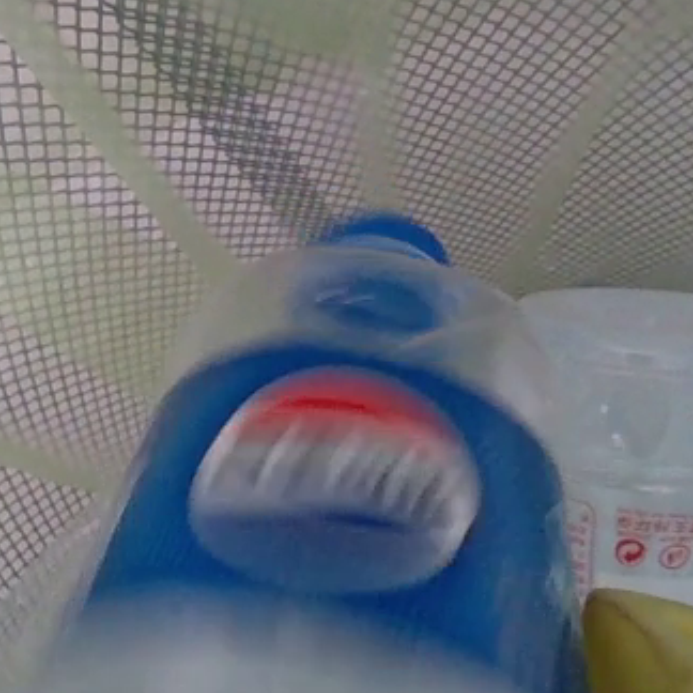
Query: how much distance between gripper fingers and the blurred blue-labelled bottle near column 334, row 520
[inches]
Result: 0.8
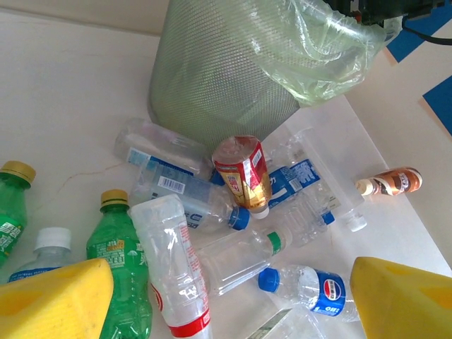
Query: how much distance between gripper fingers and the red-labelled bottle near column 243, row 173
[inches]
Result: 10.1
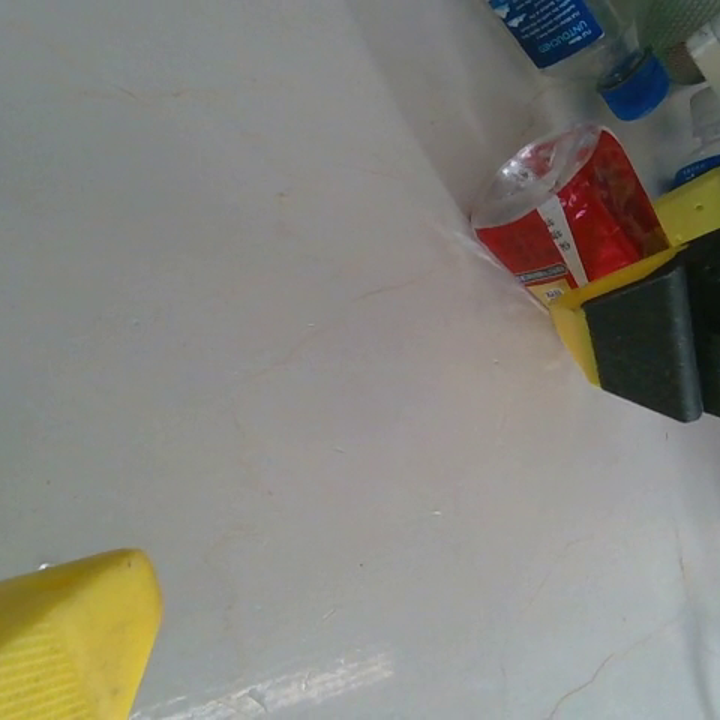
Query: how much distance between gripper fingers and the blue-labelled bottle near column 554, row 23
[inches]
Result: 9.9
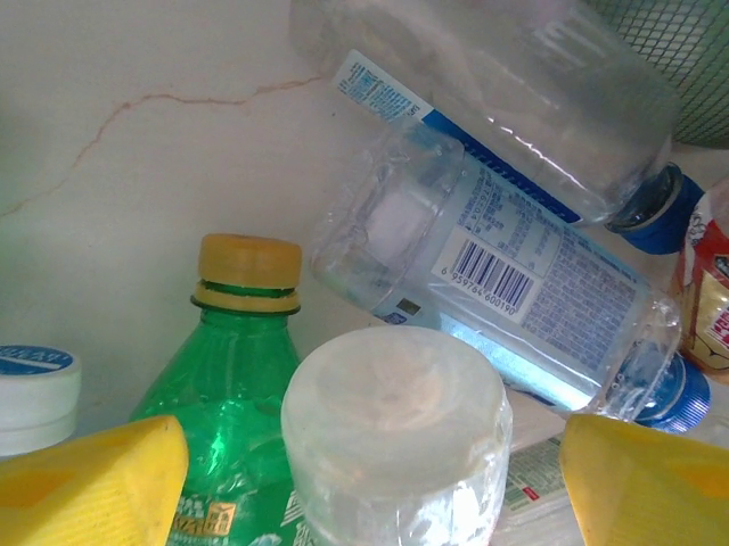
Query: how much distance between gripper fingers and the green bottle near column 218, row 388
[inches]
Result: 1.9
